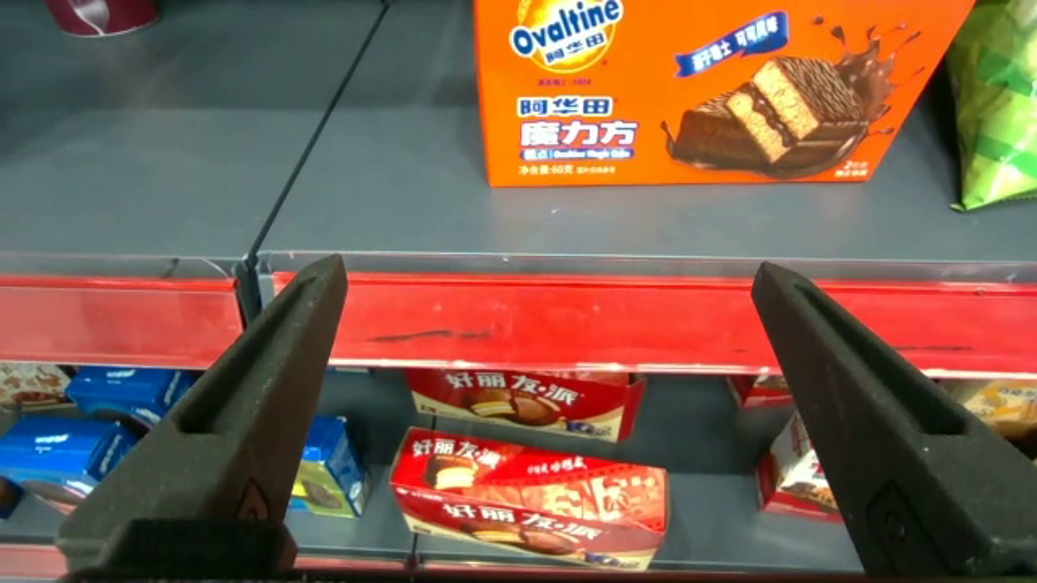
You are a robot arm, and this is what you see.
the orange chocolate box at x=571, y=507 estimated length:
245 mm
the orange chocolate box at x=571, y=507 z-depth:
461 mm
